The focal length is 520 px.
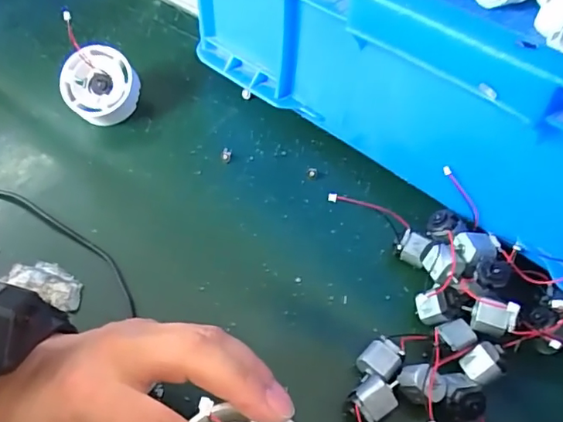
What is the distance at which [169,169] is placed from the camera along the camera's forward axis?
0.374 metres

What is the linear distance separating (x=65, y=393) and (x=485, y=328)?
21.3cm

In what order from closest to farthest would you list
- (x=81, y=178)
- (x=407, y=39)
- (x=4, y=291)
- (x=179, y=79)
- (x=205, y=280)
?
(x=4, y=291), (x=407, y=39), (x=205, y=280), (x=81, y=178), (x=179, y=79)

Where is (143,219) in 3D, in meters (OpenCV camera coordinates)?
(-0.094, 0.006, 0.346)

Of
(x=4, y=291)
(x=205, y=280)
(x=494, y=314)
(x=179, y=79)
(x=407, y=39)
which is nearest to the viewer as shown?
(x=4, y=291)

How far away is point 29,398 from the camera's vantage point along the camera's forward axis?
0.660 feet

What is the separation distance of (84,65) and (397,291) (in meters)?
0.274

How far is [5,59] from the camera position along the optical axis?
1.480ft

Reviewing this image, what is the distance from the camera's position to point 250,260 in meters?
0.329

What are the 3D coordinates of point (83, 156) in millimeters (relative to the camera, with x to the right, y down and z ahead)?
(-148, -41, 378)

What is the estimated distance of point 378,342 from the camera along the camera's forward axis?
28.7 cm

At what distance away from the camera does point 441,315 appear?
29.2cm

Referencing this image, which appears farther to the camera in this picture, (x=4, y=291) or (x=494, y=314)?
(x=494, y=314)

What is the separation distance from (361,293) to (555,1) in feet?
1.023

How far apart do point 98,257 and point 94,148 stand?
0.322 ft

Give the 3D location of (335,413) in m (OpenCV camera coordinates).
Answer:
(0.029, 0.112, 0.285)

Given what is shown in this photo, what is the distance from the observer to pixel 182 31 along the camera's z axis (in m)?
0.457

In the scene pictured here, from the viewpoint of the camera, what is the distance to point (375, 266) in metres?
0.333

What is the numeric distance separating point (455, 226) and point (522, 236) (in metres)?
0.037

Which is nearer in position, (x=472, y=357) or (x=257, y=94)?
(x=472, y=357)

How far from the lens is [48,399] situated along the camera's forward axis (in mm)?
191

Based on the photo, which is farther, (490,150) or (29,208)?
(29,208)

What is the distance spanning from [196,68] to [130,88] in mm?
63
